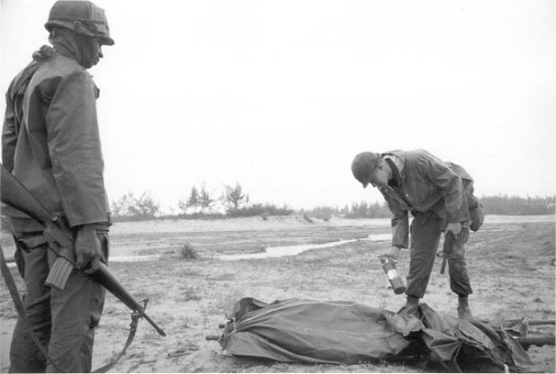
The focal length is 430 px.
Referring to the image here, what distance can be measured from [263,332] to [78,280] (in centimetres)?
156

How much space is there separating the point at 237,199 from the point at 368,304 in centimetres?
3268

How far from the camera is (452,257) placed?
441cm

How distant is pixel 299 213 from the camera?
127ft

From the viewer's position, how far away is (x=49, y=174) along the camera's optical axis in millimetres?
2316

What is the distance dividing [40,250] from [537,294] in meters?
6.06

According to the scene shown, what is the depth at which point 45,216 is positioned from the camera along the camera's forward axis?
7.38 ft

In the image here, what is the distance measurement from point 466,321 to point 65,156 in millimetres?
3080

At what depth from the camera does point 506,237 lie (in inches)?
645

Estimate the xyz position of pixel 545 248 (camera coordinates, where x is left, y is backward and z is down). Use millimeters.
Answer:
(-6704, -10688, 1544)

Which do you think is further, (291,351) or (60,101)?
(291,351)

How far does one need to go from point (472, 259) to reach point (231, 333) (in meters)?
8.52

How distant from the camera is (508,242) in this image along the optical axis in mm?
14086

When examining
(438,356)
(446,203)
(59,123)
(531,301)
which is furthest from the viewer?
(531,301)

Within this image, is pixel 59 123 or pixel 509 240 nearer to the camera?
pixel 59 123

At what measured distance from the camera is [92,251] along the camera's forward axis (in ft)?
7.45

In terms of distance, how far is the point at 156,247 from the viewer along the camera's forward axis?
16.1m

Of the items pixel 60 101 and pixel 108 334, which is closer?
pixel 60 101

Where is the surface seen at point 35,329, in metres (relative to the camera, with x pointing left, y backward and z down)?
(1.35, -2.38, 0.79)

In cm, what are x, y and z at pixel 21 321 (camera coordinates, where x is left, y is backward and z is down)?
(147, -244, 77)

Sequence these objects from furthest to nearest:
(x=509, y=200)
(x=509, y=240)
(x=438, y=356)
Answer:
(x=509, y=200) → (x=509, y=240) → (x=438, y=356)

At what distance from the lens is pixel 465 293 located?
442cm

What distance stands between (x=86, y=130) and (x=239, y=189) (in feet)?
117
